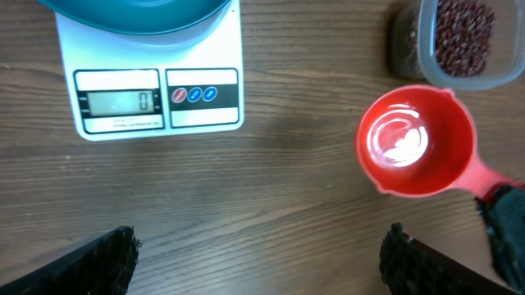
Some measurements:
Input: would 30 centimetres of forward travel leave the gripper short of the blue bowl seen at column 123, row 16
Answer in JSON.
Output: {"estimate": false}
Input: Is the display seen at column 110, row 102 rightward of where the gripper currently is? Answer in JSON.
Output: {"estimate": false}
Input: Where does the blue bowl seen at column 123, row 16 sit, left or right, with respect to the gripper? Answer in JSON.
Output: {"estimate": "left"}
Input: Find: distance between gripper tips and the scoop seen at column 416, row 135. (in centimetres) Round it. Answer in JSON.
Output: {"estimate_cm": 13}
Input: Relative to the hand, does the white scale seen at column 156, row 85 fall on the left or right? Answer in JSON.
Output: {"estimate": "left"}
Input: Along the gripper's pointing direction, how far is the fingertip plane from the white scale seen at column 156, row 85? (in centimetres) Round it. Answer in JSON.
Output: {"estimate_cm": 17}
